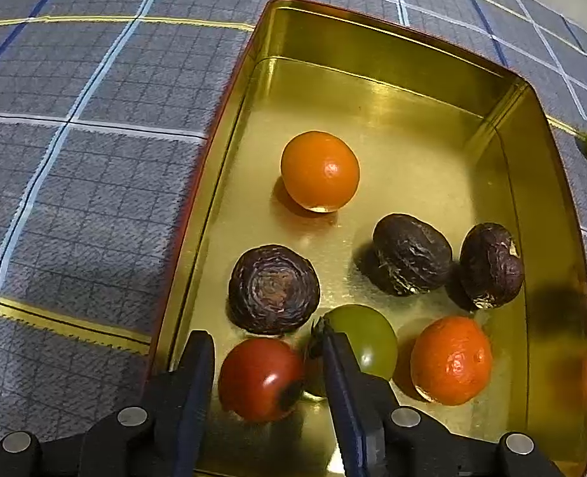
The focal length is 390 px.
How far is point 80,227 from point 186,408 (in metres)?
0.12

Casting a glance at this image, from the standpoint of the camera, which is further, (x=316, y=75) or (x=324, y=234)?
(x=316, y=75)

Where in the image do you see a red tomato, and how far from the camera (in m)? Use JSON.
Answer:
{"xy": [258, 383], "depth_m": 0.123}

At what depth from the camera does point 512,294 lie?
0.512 ft

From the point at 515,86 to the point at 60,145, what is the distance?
28.0cm

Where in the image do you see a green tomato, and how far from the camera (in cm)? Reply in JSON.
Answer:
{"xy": [366, 338], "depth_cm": 13.2}

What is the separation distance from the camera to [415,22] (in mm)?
298

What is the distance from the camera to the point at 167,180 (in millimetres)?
184

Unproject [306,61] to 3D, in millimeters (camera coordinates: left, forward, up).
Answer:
(-10, 231, 113)

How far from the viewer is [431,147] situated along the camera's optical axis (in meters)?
0.22

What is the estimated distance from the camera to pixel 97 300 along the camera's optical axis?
0.500 feet

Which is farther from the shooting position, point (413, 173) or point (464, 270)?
point (413, 173)

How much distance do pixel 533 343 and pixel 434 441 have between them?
0.15 m

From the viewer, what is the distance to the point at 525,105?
8.31 inches

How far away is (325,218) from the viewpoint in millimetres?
188

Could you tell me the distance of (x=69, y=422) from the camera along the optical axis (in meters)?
0.13

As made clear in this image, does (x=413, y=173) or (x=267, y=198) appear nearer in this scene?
(x=267, y=198)

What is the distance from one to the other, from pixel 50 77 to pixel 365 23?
0.659 feet

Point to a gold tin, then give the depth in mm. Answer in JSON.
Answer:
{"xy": [392, 65], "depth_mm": 225}

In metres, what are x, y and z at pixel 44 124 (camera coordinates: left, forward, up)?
(0.143, 0.186, 0.067)
